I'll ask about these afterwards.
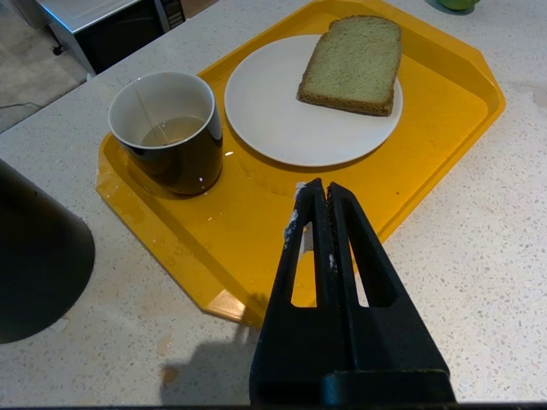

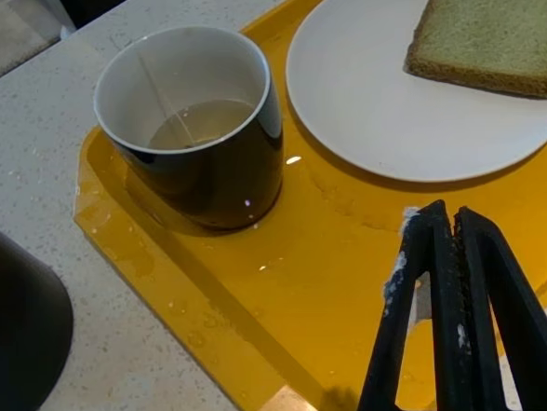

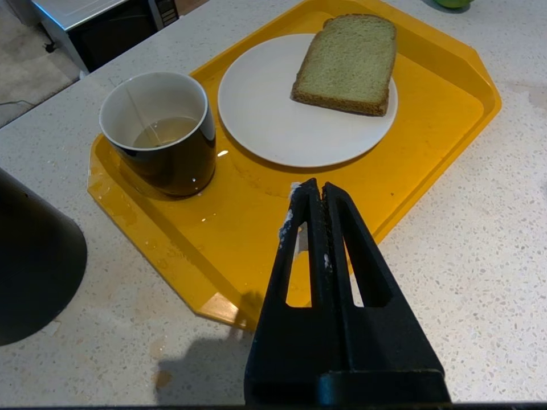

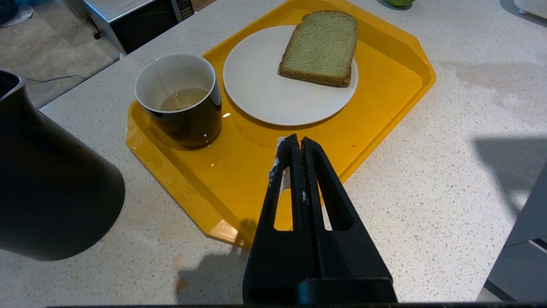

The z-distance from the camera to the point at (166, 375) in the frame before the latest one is 12 in.
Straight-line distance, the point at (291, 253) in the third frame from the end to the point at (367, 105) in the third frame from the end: 5 in.
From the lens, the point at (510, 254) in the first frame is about 13 in away.
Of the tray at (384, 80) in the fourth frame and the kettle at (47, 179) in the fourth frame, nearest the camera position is the kettle.
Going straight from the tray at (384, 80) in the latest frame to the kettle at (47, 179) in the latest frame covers 17 in.
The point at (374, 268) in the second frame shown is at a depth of 14 in.
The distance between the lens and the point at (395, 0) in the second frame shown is 18 in.
